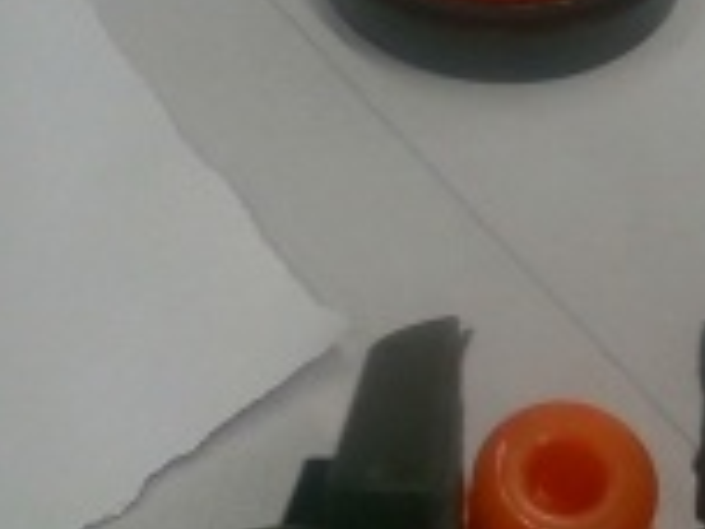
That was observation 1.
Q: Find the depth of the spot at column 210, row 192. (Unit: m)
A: Approximately 0.168 m.
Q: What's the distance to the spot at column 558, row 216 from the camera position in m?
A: Approximately 0.158 m.
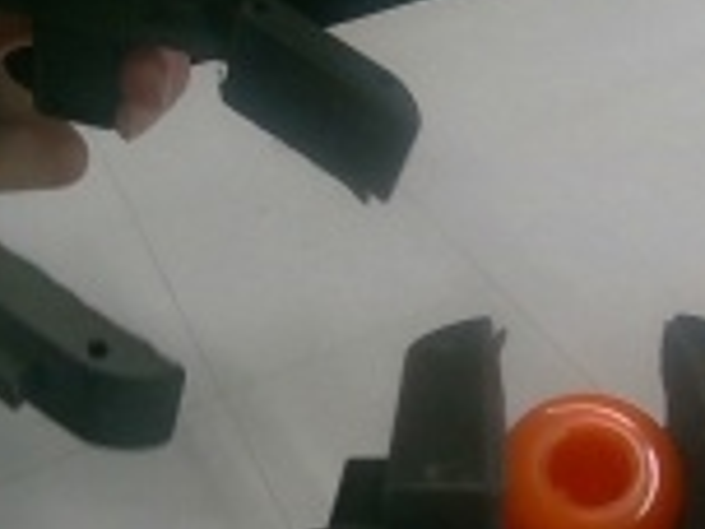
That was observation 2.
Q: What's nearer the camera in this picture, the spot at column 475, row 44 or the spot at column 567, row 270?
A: The spot at column 567, row 270.
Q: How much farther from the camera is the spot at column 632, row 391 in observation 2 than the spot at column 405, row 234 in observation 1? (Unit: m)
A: 0.113 m.
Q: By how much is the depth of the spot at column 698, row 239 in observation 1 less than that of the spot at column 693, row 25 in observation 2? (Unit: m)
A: 0.305 m.
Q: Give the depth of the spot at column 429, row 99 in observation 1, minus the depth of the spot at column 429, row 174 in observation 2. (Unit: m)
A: -0.214 m.
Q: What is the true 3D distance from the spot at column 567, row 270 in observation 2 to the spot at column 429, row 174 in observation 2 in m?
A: Approximately 0.086 m.
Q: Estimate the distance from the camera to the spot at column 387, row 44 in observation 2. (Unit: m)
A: Approximately 0.497 m.
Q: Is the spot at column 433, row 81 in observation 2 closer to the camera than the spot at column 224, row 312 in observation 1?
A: No.
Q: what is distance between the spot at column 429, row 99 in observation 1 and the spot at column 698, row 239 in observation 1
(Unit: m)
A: Approximately 0.052 m.
